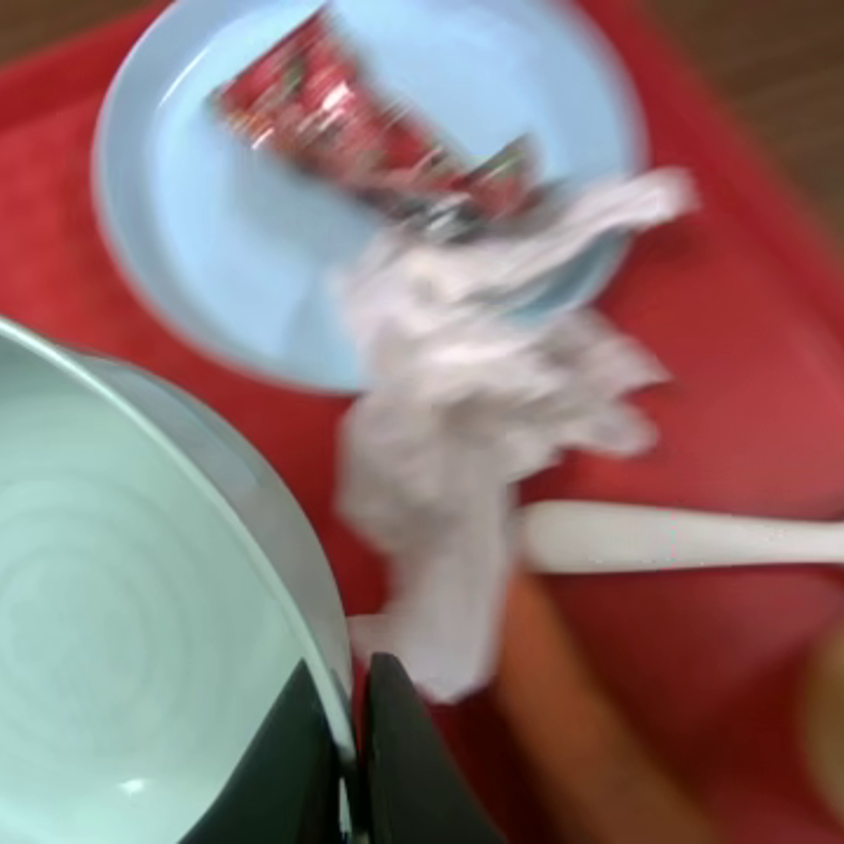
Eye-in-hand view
Does the gripper lie to the left of the light blue bowl located at [233, 235]?
=> No.
With a forward move of 40 centimeters, do the fingertips end up beyond where they'd be level with the light blue bowl located at [233, 235]?
=> Yes.
Quick one: down or up in the image to get the gripper lined up with the light blue bowl located at [233, 235]?
=> Up.
